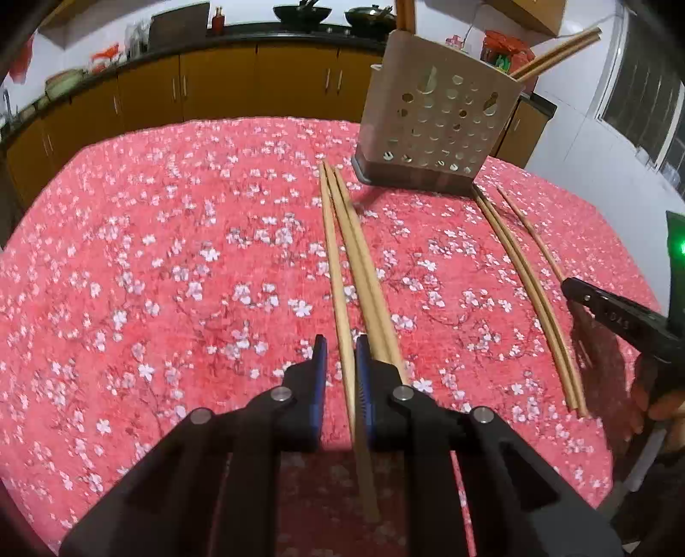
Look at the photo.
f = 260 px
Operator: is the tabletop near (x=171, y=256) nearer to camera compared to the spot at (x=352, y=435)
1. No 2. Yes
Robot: 1
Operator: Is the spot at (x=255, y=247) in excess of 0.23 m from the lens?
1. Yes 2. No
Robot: 2
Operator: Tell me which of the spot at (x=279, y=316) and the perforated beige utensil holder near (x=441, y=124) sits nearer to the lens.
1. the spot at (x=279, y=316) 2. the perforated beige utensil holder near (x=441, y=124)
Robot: 1
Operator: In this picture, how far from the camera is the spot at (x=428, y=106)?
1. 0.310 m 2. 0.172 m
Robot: 2
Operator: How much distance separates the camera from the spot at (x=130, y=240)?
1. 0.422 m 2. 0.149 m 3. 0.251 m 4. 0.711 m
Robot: 2
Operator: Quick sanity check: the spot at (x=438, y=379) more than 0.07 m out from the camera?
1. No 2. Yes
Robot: 2
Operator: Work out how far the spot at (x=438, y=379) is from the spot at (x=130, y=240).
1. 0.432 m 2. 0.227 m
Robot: 2
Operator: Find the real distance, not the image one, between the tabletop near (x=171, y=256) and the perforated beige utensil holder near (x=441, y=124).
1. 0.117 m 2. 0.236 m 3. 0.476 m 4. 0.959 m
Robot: 2
